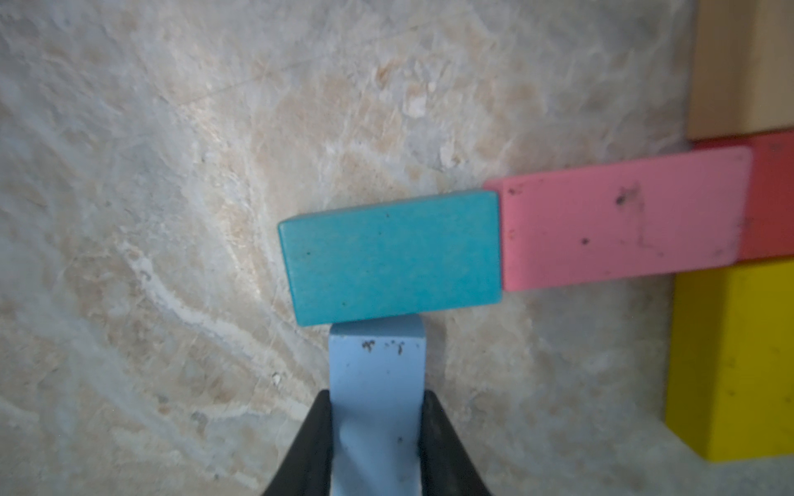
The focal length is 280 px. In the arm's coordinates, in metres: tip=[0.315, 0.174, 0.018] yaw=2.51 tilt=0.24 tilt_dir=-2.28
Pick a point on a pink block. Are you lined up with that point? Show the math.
Pink block: at (649, 215)
Going straight down, the gripper lands at: (381, 406)
Error right in the picture ≈ 0.070 m
Error up in the picture ≈ 0.062 m
Picture right, in the arm's axes = (cos(yaw), sin(yaw)) = (cos(2.51), sin(2.51)) = (-0.807, 0.590)
Picture up, in the arm's axes = (-sin(yaw), cos(yaw)) = (-0.590, -0.807)
Move = error right × picture right + error up × picture up = 0.070 × (-0.807, 0.590) + 0.062 × (-0.590, -0.807) = (-0.093, -0.009) m
Goal = tip + move = (0.315, 0.174) + (-0.093, -0.009) = (0.222, 0.165) m
Distance to move = √((-0.093)² + (-0.009)²) = 0.093 m
Lined up (within 0.02 m)? 0.093 ≥ 0.02, so no
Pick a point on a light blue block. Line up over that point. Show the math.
Light blue block: at (376, 350)
Going straight down, the gripper lands at: (381, 406)
Error right in the picture ≈ -0.002 m
Error up in the picture ≈ 0.026 m
Picture right, in the arm's axes = (cos(yaw), sin(yaw)) = (cos(2.51), sin(2.51)) = (-0.807, 0.590)
Picture up, in the arm's axes = (-sin(yaw), cos(yaw)) = (-0.590, -0.807)
Move = error right × picture right + error up × picture up = -0.002 × (-0.807, 0.590) + 0.026 × (-0.590, -0.807) = (-0.014, -0.022) m
Goal = tip + move = (0.315, 0.174) + (-0.014, -0.022) = (0.301, 0.152) m
Distance to move = √((-0.014)² + (-0.022)²) = 0.026 m
Lined up before moving (within 0.02 m)? 0.026 ≥ 0.02, so no
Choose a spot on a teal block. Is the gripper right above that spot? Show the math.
Teal block: at (398, 257)
Going straight down, the gripper lands at: (381, 406)
Error right in the picture ≈ 0.004 m
Error up in the picture ≈ 0.051 m
Picture right, in the arm's axes = (cos(yaw), sin(yaw)) = (cos(2.51), sin(2.51)) = (-0.807, 0.590)
Picture up, in the arm's axes = (-sin(yaw), cos(yaw)) = (-0.590, -0.807)
Move = error right × picture right + error up × picture up = 0.004 × (-0.807, 0.590) + 0.051 × (-0.590, -0.807) = (-0.033, -0.039) m
Goal = tip + move = (0.315, 0.174) + (-0.033, -0.039) = (0.282, 0.135) m
Distance to move = √((-0.033)² + (-0.039)²) = 0.051 m
Lined up (within 0.02 m)? 0.051 ≥ 0.02, so no
